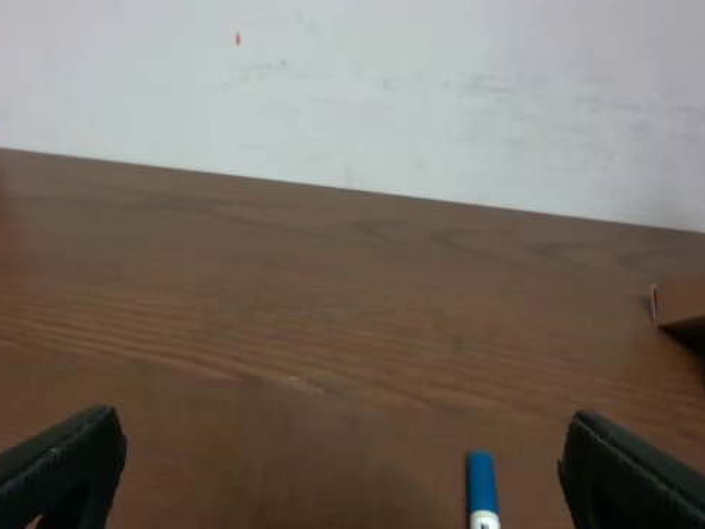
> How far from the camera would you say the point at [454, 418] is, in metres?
0.320m
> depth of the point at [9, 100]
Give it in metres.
0.617m
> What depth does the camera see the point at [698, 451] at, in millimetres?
314mm
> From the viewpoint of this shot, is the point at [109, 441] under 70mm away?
No
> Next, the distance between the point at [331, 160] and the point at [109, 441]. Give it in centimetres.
54.9cm
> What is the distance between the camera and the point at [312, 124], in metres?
0.592m
